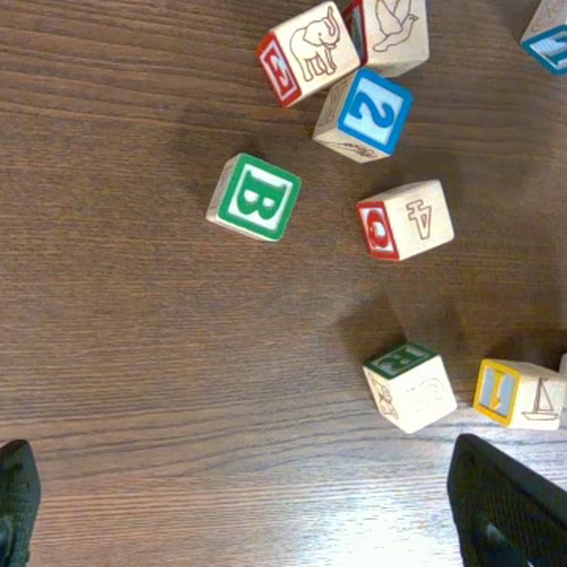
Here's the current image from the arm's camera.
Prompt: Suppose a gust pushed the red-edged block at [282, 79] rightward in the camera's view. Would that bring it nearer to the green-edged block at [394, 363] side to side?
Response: yes

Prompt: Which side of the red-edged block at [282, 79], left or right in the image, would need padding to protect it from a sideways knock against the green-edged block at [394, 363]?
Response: right

